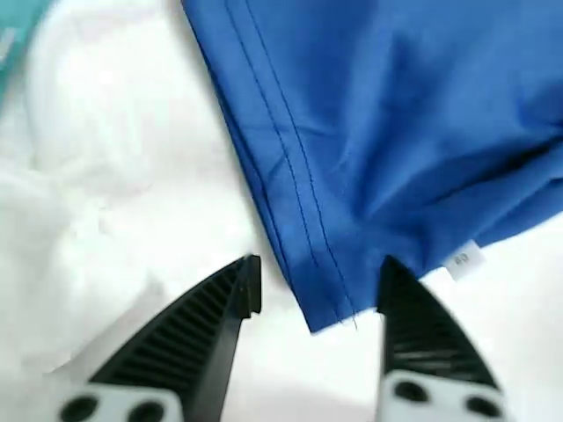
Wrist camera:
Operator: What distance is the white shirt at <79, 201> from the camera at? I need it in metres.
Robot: It's roughly 0.16 m from the lens.
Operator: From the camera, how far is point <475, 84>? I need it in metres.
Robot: Roughly 0.14 m.
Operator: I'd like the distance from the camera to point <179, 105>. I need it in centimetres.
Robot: Somewhere near 15 cm.
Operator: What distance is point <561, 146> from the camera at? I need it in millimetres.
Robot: Close to 149 mm.
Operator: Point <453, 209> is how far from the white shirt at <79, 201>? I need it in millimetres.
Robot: Best guess: 147 mm.
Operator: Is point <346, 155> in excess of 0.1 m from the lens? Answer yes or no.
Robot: Yes.
